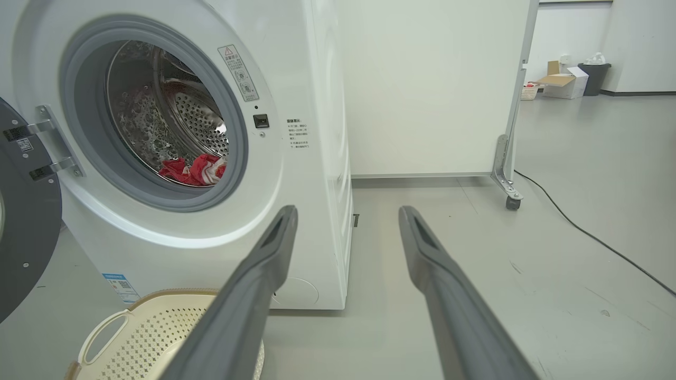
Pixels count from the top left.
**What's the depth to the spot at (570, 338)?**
Its depth is about 49.6 cm.

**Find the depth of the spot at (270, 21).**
30.3 cm from the camera.

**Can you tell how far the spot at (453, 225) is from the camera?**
84.2 cm or so.

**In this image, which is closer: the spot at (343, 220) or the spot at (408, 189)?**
Closer: the spot at (343, 220)

